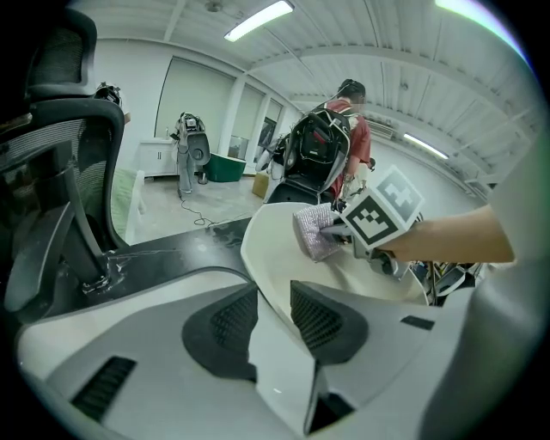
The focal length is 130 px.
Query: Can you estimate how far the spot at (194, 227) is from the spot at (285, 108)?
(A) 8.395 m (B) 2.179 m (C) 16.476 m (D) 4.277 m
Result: D
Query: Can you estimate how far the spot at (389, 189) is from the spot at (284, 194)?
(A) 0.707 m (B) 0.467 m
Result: A
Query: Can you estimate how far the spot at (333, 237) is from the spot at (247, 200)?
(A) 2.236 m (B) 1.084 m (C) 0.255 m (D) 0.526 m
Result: A
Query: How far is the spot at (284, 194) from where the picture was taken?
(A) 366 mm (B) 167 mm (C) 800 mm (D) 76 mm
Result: C
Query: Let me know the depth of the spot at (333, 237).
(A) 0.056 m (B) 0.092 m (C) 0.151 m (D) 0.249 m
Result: D
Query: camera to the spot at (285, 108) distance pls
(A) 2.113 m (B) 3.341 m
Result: B
